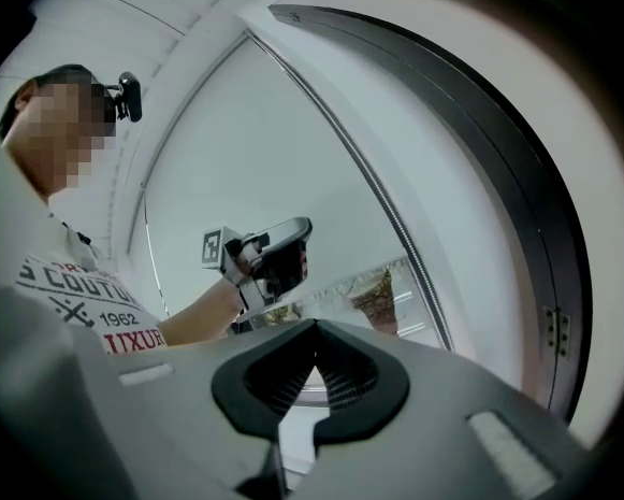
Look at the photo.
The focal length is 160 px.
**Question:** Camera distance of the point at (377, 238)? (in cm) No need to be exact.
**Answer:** about 40 cm

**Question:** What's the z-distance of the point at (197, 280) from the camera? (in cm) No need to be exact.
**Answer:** about 77 cm

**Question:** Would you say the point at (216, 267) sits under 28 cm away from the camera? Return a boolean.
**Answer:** true

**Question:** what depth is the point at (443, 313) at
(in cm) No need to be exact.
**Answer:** about 39 cm

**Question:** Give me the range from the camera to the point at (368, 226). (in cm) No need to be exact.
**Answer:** about 41 cm

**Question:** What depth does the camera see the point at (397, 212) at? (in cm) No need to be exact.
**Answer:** about 39 cm

